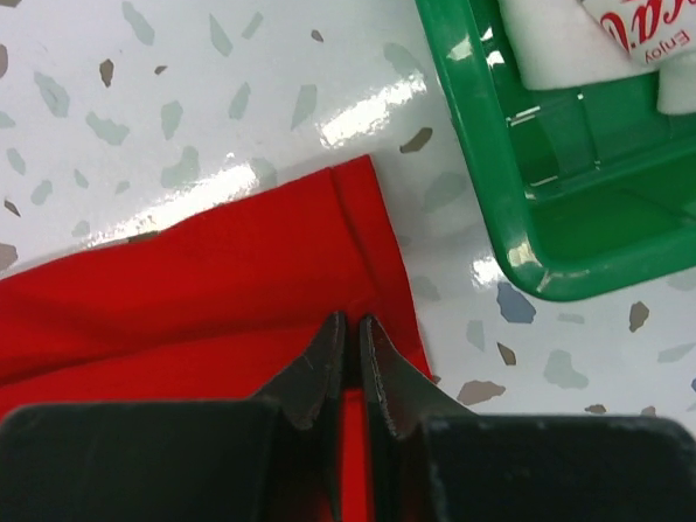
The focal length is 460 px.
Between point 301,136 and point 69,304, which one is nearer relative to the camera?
point 301,136

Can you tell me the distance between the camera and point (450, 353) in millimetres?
200

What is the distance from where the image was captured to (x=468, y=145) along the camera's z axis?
0.117m

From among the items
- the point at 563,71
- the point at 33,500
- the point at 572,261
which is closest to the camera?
the point at 33,500

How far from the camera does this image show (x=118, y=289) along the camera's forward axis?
20.6 cm

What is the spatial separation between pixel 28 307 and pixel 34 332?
0.012 m

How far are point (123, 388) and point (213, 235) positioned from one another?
0.093 meters

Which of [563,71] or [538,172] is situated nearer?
[563,71]

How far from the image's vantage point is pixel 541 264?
4.77 inches

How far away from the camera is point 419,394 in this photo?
8.3cm

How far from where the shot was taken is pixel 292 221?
18.4cm

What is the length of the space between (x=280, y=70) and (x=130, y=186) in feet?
0.273

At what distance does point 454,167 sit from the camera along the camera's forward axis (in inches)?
7.03

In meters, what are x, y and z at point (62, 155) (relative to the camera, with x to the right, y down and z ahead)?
(-0.125, -0.046, 0.202)

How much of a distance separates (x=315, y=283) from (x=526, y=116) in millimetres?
101

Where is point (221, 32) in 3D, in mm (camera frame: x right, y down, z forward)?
(-49, -88, 178)

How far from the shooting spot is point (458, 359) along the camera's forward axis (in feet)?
0.657

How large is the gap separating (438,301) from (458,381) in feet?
0.128

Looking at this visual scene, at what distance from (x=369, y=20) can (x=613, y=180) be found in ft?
0.352

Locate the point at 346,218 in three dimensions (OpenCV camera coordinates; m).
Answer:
(-0.001, -0.016, 0.180)

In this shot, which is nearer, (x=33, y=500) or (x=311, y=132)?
(x=33, y=500)

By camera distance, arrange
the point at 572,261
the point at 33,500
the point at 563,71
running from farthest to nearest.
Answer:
the point at 563,71 > the point at 572,261 > the point at 33,500

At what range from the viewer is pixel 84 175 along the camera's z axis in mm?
203
